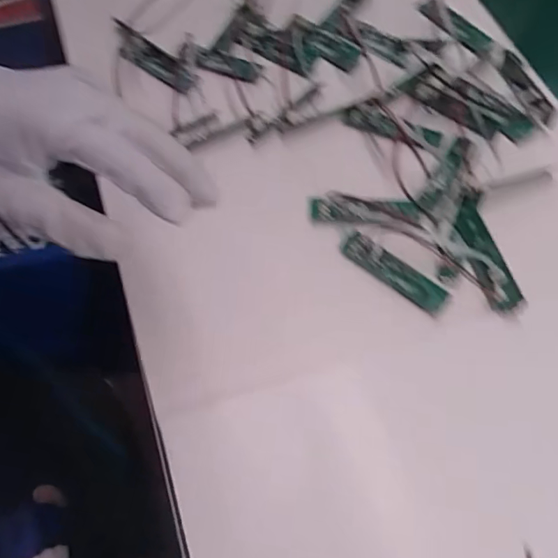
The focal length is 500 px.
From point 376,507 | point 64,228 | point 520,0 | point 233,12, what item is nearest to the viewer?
point 64,228

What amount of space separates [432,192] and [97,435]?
405mm

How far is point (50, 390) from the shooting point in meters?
0.520

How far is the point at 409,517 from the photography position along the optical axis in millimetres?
350

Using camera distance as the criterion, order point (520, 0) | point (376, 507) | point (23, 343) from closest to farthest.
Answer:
point (376, 507) < point (23, 343) < point (520, 0)

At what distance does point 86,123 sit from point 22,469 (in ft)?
1.401

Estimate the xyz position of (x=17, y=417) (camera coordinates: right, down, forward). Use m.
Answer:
(-0.268, 0.142, 0.516)

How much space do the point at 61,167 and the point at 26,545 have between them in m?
0.302

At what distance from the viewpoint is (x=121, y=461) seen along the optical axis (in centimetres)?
51.7

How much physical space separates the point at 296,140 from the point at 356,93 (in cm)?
7.1

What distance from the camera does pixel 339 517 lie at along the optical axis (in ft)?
1.201

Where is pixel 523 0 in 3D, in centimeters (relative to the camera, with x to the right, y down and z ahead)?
(51.0, -58.1, 105.1)

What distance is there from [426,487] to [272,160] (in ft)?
0.884

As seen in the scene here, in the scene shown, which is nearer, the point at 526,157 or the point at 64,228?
the point at 64,228

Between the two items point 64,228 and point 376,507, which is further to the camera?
point 376,507

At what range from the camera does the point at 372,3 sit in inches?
19.02

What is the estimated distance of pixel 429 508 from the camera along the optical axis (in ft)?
1.139

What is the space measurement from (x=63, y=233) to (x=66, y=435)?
36.5cm

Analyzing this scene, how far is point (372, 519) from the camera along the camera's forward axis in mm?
359

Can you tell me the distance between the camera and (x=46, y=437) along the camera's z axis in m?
0.520

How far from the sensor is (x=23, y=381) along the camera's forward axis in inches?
20.37

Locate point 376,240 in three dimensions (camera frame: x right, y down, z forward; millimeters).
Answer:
(71, -27, 364)

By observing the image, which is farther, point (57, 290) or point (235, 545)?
point (57, 290)
